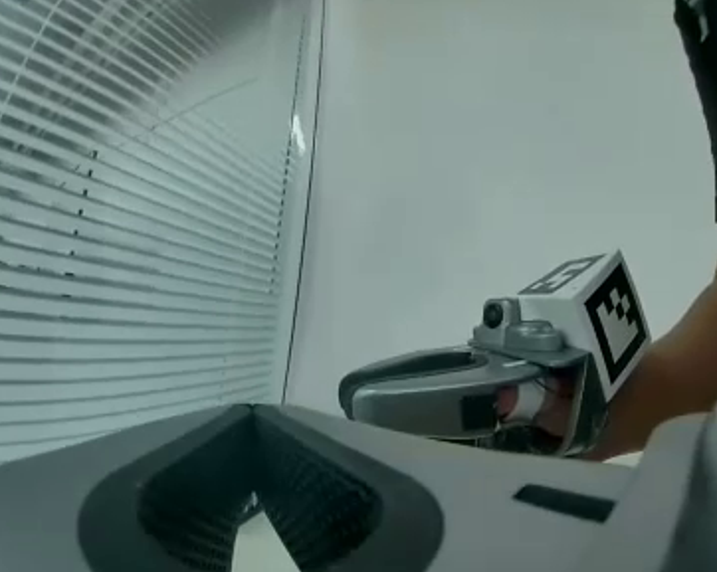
(1) For the log: distance between point column 272, row 242 and point column 458, row 262 in centimeters? Number only.
Solution: 42.3
(2) Which is at a greater distance from the camera, point column 30, row 119 or point column 214, row 157?
Solution: point column 214, row 157
(3) Find the distance between point column 422, row 119 and the camera. Measure in centimeters. Number only.
Solution: 76.0
(4) Find the distance between point column 40, row 377 and the camera. Measure in centimeters. Number only.
Solution: 19.2
(5) which one is more distant point column 458, row 262 or point column 272, row 242
Solution: point column 458, row 262
(6) what depth is point column 327, row 121 at
Measure in centimeters. Number only.
Solution: 74.4
